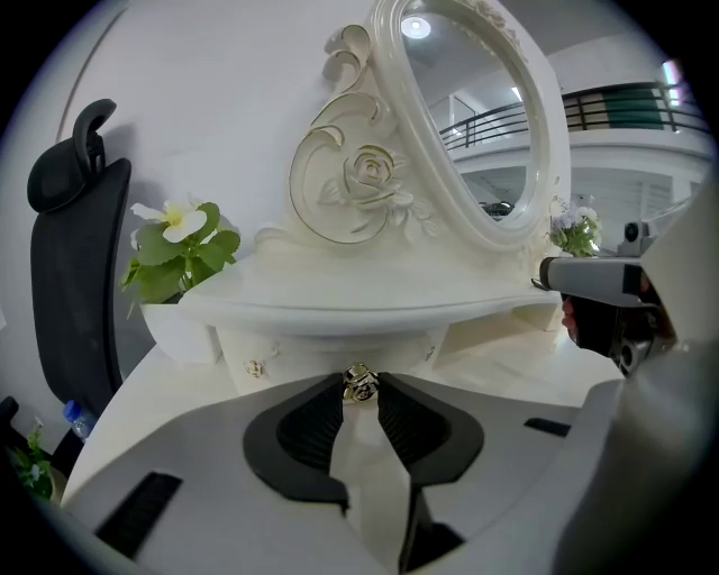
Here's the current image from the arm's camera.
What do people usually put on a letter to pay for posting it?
A postage stamp
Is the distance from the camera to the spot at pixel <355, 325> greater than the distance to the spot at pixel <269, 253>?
No
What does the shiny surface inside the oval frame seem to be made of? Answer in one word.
Glass
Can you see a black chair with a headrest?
Yes, there is a black chair with a headrest on the left.
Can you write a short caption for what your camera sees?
A gripper closes in on an ornate golden knob on a white vanity with a carved rose.
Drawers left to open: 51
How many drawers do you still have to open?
I still have 51 drawers to open.
